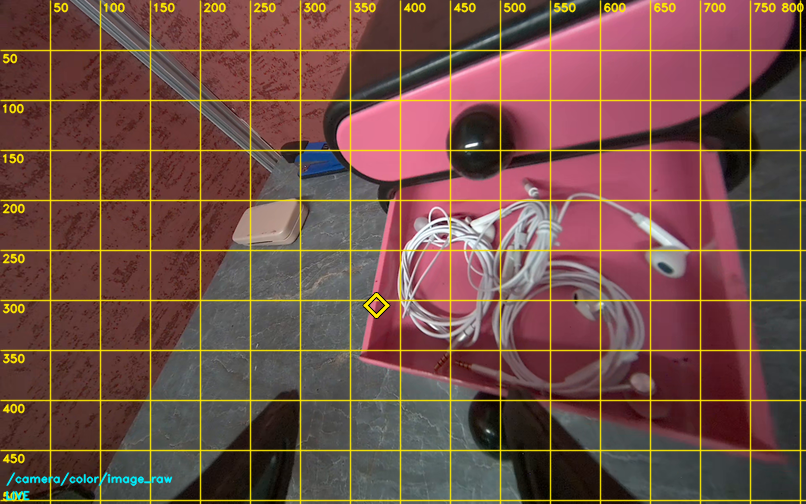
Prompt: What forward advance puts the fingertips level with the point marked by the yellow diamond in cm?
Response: 9.5 centimeters

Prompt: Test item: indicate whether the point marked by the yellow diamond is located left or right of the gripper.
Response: left

